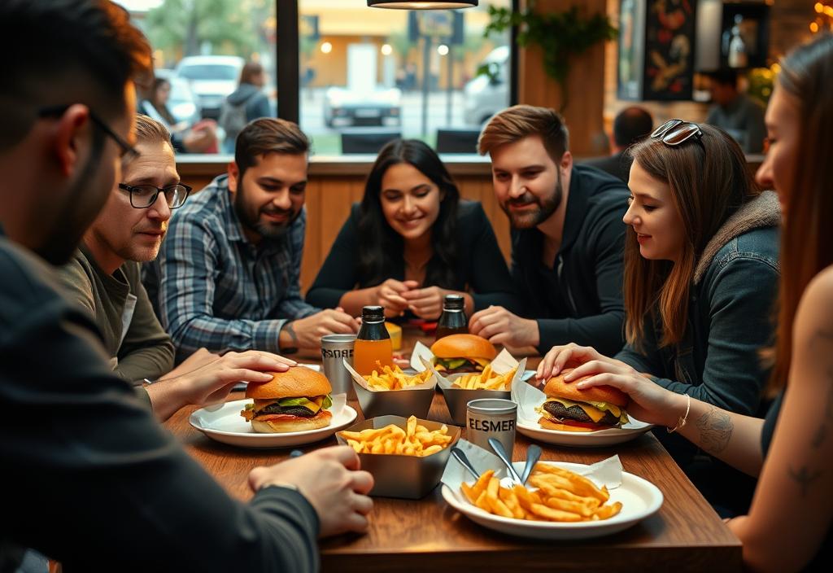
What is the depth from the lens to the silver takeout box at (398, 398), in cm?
185.3
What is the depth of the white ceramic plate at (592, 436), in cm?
176.9
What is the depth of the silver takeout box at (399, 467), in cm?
148.3
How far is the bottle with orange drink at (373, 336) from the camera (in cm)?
214.8
